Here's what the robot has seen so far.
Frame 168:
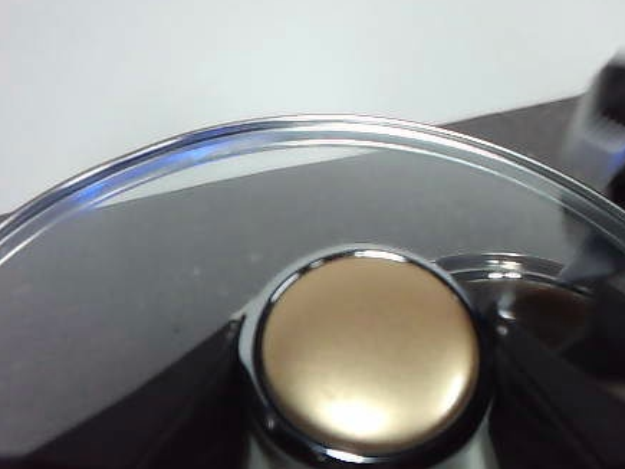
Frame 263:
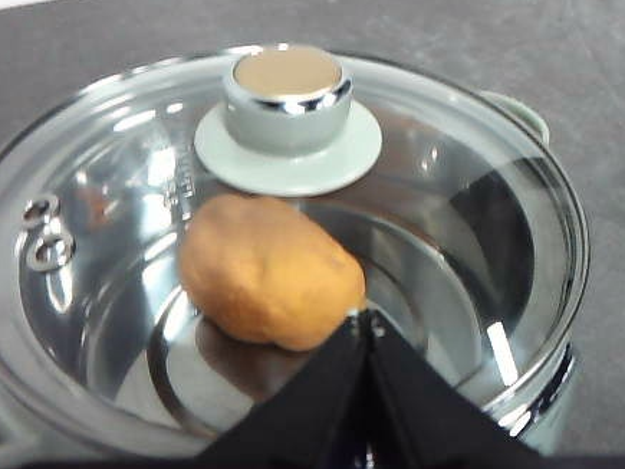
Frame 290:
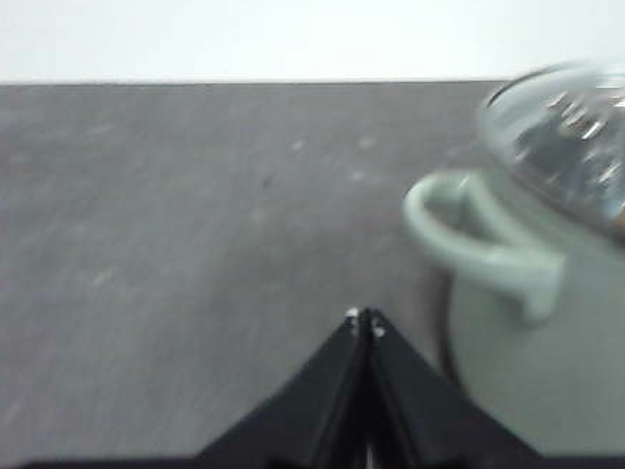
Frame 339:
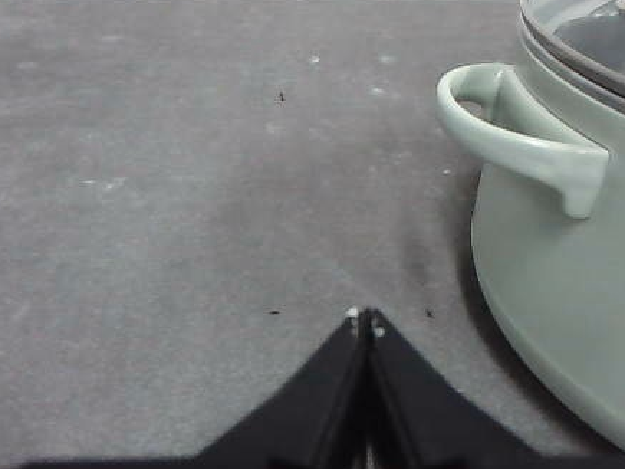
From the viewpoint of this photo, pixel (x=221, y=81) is 52.6 centimetres away.
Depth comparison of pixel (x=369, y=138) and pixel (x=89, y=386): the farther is pixel (x=369, y=138).
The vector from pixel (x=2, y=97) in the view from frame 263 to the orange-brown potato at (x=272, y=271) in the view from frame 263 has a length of 38.9 centimetres.
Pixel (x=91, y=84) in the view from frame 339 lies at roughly 51.9 centimetres from the camera.
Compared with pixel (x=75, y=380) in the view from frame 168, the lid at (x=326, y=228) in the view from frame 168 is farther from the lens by 14.8 centimetres.
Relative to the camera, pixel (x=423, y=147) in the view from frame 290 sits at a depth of 58.8 centimetres.
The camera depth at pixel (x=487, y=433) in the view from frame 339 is 8.4 centimetres.
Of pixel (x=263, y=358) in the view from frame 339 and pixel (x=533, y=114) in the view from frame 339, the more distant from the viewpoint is pixel (x=263, y=358) in the view from frame 339.
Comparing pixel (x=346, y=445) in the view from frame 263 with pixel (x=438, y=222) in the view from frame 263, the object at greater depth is pixel (x=438, y=222) in the view from frame 263.
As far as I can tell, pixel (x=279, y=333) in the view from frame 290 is 36.7 centimetres from the camera.
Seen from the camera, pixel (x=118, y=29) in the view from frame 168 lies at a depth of 74.9 centimetres.
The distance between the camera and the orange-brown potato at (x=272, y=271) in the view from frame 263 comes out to 29.3 centimetres.
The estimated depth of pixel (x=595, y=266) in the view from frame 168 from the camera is 21.6 centimetres.
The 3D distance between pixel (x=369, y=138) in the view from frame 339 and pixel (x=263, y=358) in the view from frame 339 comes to 21.0 centimetres.
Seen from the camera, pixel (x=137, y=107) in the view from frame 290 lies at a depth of 68.2 centimetres.
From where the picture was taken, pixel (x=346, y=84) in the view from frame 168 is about 85.7 centimetres away.
